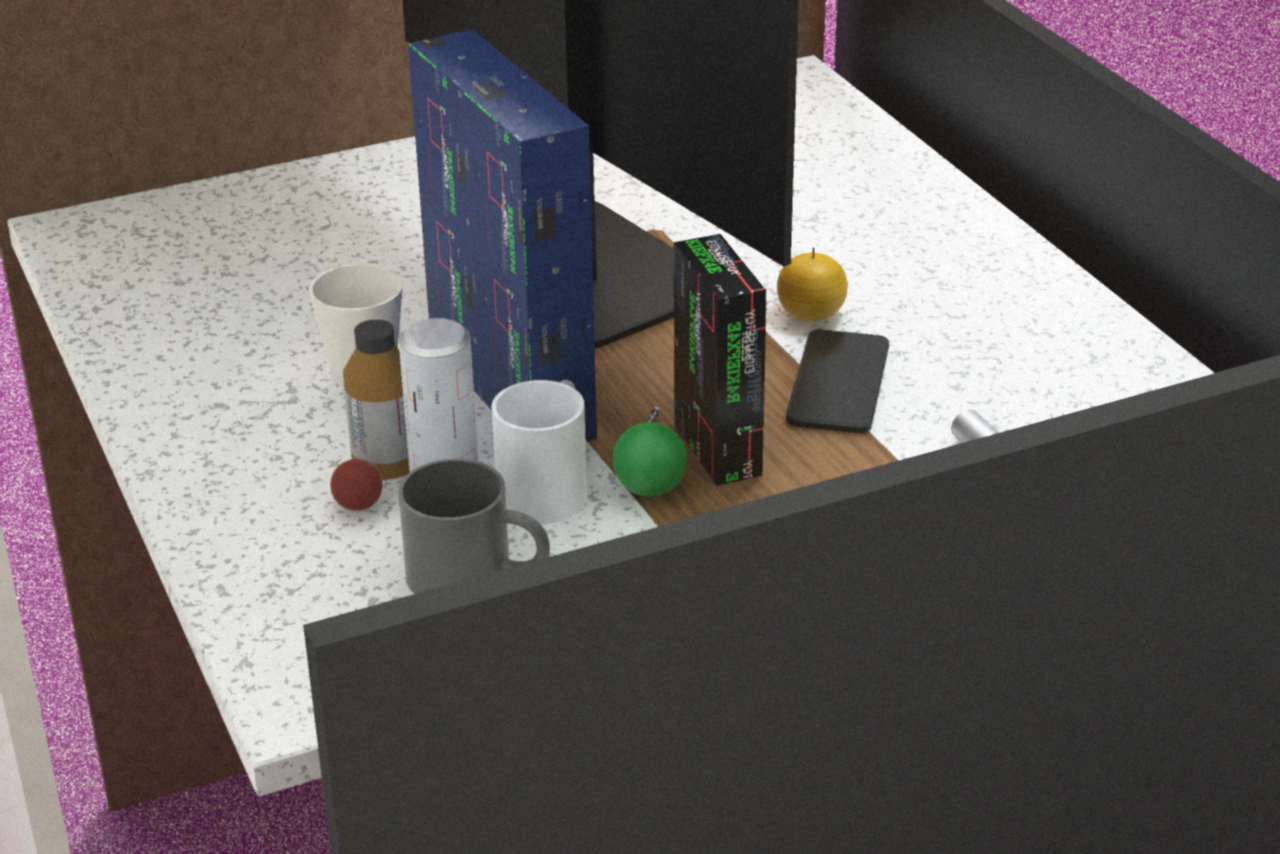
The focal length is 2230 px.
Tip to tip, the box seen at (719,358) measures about 0.2 meters.
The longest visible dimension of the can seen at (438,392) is 0.1 meters.
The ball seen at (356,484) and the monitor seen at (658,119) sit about 0.4 meters from each other.
